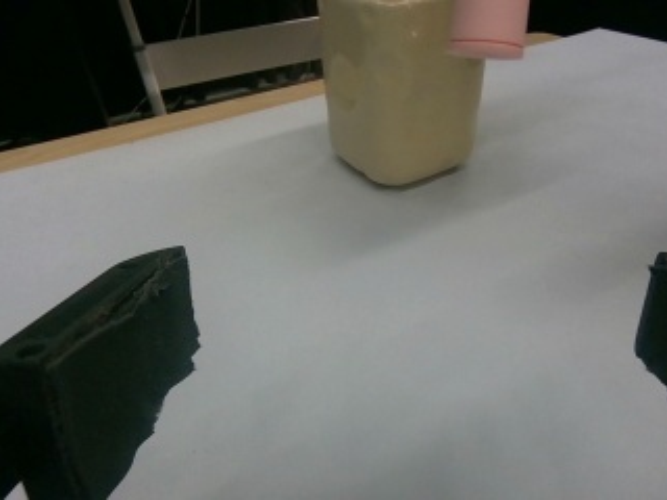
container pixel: (403,84)
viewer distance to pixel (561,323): 0.20 metres
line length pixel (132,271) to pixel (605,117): 0.41 metres
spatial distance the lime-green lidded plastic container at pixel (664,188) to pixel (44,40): Can't see any lime-green lidded plastic container
